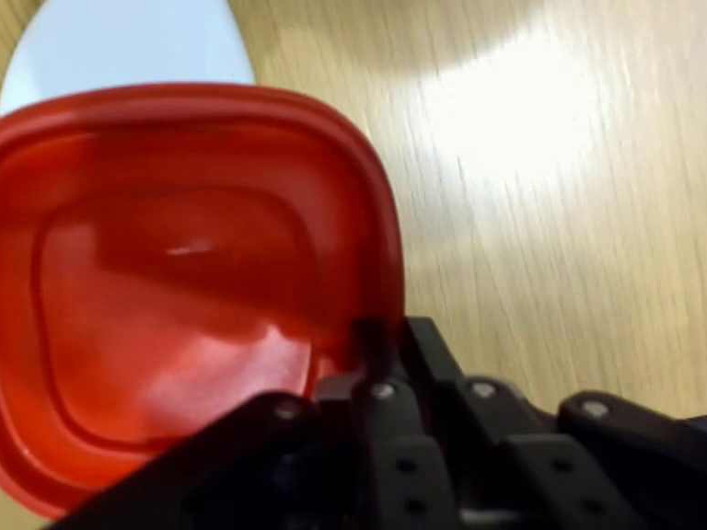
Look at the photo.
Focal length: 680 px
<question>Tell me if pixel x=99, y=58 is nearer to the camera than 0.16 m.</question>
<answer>No</answer>
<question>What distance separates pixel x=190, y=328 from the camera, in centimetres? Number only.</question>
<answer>19.1</answer>
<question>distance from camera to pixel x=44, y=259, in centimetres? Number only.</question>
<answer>18.0</answer>
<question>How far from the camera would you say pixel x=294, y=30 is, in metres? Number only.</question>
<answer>0.367</answer>
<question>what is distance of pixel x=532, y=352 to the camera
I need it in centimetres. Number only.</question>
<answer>44.8</answer>
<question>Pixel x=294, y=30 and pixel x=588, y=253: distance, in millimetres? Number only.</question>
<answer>214</answer>
